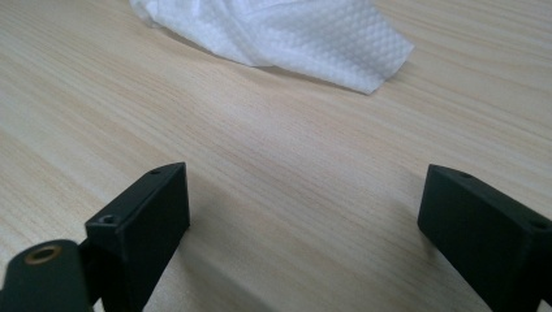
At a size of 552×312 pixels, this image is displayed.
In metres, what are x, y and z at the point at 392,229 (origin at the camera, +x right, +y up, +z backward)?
(0.042, -0.026, -0.101)

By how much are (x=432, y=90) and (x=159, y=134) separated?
0.13m

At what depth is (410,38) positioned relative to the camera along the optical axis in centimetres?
15.0

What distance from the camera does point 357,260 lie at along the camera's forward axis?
0.314 feet

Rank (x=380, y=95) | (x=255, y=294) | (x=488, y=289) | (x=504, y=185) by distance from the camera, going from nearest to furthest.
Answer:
1. (x=488, y=289)
2. (x=255, y=294)
3. (x=504, y=185)
4. (x=380, y=95)

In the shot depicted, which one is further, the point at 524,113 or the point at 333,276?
the point at 524,113

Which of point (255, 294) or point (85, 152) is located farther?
point (85, 152)

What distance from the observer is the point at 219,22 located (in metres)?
0.14

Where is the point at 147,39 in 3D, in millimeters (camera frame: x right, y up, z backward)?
(-67, 61, -148)

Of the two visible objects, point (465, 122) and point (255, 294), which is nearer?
point (255, 294)

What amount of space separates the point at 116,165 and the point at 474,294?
135 mm

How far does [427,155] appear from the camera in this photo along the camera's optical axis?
0.12 m

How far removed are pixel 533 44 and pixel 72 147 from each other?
0.744 ft

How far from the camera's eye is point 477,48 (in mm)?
146

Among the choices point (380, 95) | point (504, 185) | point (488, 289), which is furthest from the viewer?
point (380, 95)

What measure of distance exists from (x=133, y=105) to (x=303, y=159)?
0.262ft

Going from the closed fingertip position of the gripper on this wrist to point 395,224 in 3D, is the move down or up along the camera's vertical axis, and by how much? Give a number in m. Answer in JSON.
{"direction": "down", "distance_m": 0.018}

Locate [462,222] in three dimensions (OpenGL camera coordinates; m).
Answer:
(0.047, -0.017, -0.071)

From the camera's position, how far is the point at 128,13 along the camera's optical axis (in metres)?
0.16

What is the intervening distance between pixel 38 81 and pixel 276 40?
11.4 cm

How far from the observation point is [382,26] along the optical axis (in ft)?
0.41

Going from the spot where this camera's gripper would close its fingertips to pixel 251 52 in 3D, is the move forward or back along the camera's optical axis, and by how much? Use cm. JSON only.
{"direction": "forward", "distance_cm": 2.0}

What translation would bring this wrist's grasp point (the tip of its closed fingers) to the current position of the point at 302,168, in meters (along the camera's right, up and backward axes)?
(0.002, 0.002, 0.000)

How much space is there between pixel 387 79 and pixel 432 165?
6.6 cm

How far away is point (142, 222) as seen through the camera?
6.0cm

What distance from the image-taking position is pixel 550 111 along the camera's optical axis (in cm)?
12.7

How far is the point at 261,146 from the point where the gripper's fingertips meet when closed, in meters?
0.02
